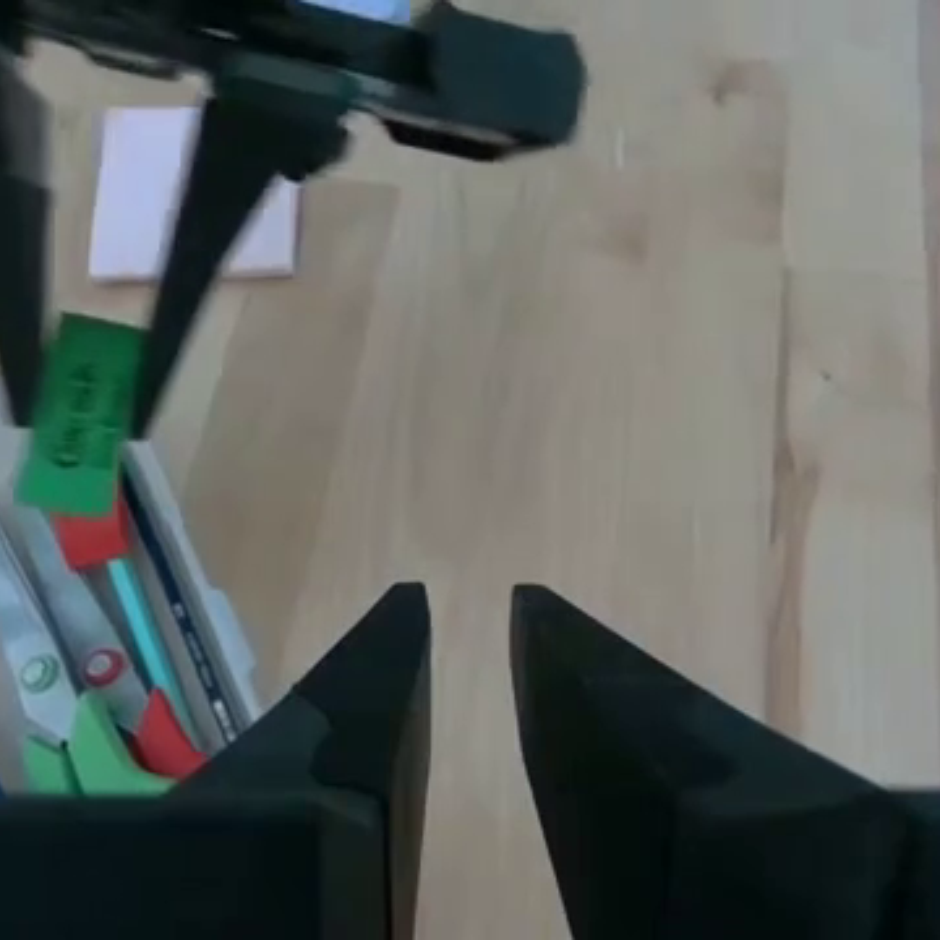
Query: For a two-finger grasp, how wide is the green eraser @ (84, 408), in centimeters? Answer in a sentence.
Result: The green eraser @ (84, 408) is approximately 2.0 cm in width.
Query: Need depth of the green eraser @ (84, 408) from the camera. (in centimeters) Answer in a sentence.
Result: The green eraser @ (84, 408) has a depth from the camera of 18.1 cm.
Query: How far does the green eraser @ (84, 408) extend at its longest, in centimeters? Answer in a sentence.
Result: Based on the photo, the length of the green eraser @ (84, 408) is estimated at 4.3 cm.
